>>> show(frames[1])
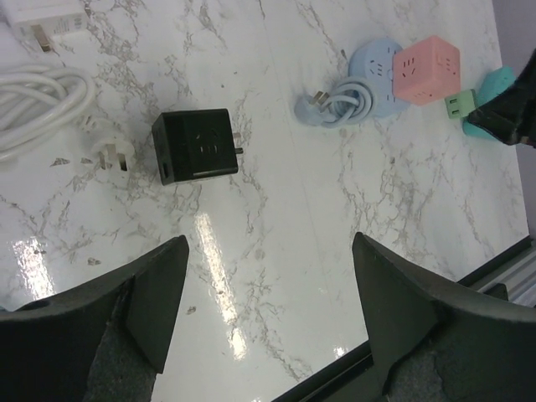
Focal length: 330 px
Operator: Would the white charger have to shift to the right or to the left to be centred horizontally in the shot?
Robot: right
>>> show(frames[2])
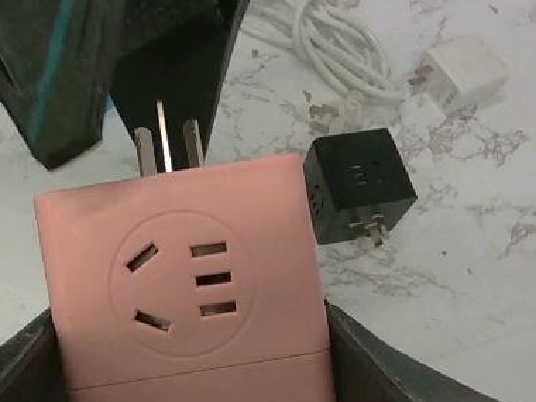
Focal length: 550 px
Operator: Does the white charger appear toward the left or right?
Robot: right
